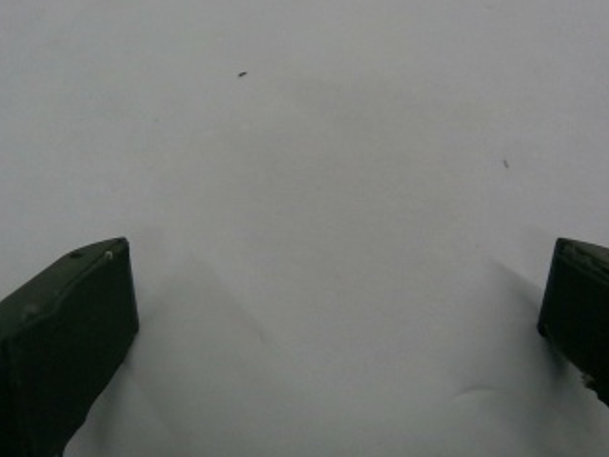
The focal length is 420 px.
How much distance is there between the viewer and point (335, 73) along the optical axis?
13.1 centimetres

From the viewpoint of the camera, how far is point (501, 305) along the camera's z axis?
0.321 ft

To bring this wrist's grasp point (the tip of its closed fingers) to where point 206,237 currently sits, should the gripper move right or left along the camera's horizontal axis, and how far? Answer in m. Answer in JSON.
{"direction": "left", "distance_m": 0.033}

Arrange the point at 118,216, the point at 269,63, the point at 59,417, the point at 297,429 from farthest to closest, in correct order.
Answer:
1. the point at 269,63
2. the point at 118,216
3. the point at 297,429
4. the point at 59,417

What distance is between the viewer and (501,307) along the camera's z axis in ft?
0.32

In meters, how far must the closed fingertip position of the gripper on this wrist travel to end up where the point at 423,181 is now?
0.03

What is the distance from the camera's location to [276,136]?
0.393 feet

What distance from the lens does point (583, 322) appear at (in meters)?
0.07

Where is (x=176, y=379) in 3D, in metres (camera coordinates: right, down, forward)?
(-0.028, 0.033, 0.090)

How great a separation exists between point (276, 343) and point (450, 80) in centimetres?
9.6

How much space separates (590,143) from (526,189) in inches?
1.07

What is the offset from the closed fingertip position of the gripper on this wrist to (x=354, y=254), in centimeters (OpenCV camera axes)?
(0.5, 0.0, -0.9)

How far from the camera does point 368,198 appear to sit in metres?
0.11

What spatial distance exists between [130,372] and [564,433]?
93 mm

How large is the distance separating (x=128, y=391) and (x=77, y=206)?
5.1 cm

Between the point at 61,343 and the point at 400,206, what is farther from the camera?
the point at 400,206

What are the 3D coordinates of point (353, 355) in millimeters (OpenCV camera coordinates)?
(11, 28, 93)

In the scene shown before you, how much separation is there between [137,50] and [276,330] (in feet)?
0.34

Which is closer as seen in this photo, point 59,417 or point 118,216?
point 59,417

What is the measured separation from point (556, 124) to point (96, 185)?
13.3 centimetres

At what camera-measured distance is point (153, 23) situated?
0.462 ft

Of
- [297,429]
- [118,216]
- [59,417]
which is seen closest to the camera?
[59,417]

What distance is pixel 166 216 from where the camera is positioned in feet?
0.35

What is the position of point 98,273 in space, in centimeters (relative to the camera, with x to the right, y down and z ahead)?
(-3.6, 0.8, 7.2)

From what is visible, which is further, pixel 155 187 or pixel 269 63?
pixel 269 63

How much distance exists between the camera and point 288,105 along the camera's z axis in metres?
0.12

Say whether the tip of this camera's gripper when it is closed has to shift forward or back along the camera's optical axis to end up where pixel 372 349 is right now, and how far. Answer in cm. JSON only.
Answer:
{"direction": "back", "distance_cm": 1.9}
